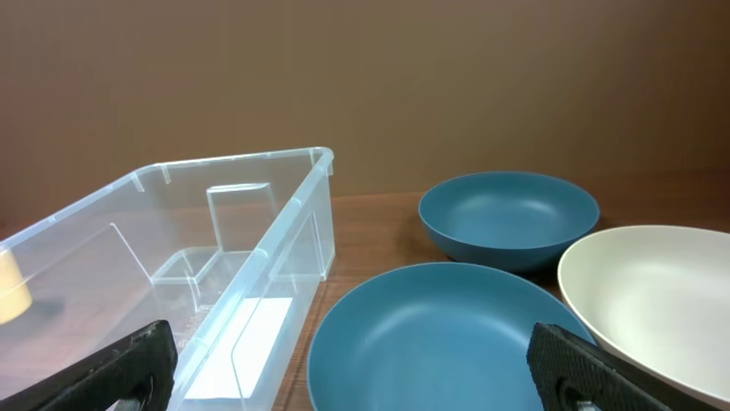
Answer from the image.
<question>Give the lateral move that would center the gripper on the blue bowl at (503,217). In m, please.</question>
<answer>0.189 m to the right</answer>
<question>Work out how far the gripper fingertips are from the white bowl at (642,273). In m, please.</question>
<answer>about 0.374 m</answer>
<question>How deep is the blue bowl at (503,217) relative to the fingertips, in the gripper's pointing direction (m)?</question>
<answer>about 0.375 m</answer>
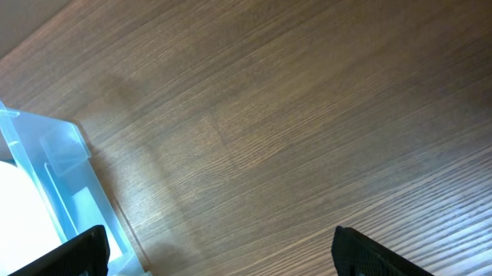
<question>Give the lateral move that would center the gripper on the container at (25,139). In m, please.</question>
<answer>0.243 m to the left</answer>
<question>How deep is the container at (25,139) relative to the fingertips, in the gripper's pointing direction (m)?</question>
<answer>about 0.216 m</answer>
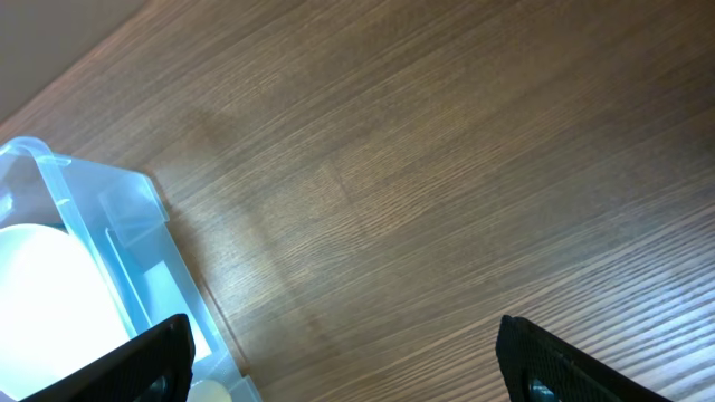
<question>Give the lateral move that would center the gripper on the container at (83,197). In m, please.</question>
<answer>0.243 m to the left</answer>
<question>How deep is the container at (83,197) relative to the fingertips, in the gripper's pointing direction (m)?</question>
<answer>about 0.219 m</answer>
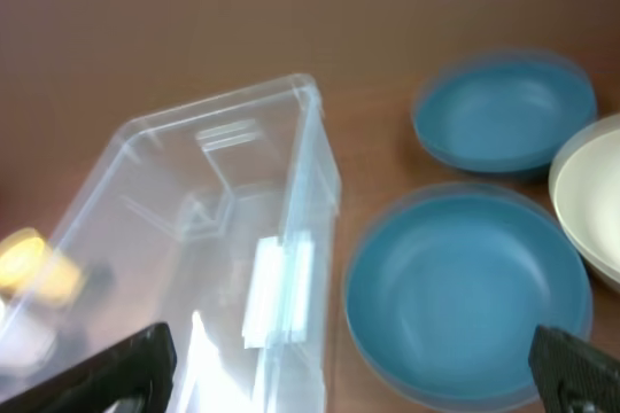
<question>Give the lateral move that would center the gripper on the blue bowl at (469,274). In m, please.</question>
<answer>0.103 m to the right</answer>
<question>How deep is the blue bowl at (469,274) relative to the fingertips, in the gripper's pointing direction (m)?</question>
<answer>about 0.232 m</answer>
